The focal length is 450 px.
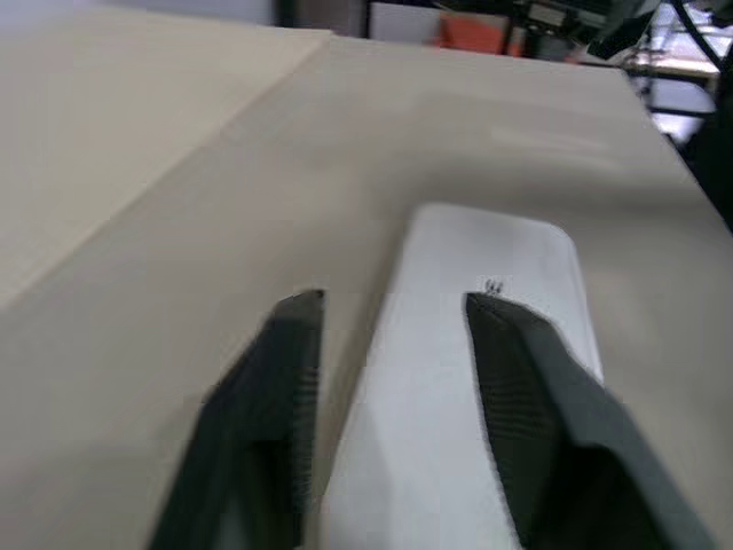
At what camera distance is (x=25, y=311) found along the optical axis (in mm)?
203

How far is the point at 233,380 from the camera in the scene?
6.8 cm

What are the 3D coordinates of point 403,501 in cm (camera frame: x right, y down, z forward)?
(1.1, 6.6, 13.2)

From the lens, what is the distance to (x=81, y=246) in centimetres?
23.9

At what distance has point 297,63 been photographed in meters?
0.520

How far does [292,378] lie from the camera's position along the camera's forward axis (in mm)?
67

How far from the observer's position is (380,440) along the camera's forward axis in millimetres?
146

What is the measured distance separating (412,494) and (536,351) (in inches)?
3.31

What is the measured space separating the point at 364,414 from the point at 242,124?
299 mm

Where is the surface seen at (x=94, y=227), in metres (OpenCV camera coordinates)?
(-0.153, -0.028, 0.252)

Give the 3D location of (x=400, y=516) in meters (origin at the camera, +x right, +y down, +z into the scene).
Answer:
(0.010, 0.069, 0.129)

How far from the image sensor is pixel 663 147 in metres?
0.414

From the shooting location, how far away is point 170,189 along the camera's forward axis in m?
0.288

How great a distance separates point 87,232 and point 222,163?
0.105 m

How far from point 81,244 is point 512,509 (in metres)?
0.249

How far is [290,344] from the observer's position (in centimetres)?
7.2
